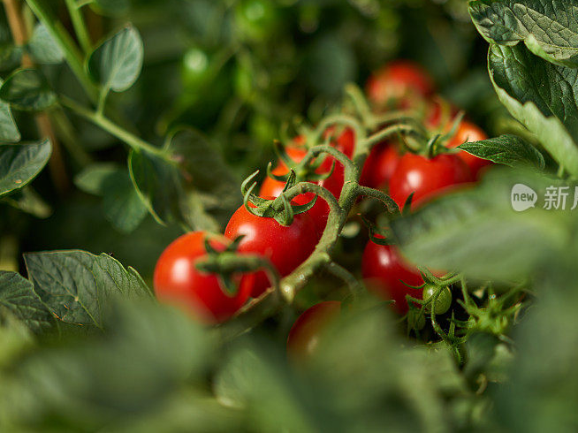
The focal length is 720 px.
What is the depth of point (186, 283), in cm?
20.1
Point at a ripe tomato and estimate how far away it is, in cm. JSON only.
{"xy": [196, 282], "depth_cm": 20.0}
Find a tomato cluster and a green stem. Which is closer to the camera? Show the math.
Tomato cluster: pixel (313, 223), depth ≈ 21.6 cm
Green stem: pixel (112, 127), depth ≈ 26.2 cm
Comparison: 21.6 < 26.2
Answer: tomato cluster
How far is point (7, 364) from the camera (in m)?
0.162
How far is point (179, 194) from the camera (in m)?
0.263
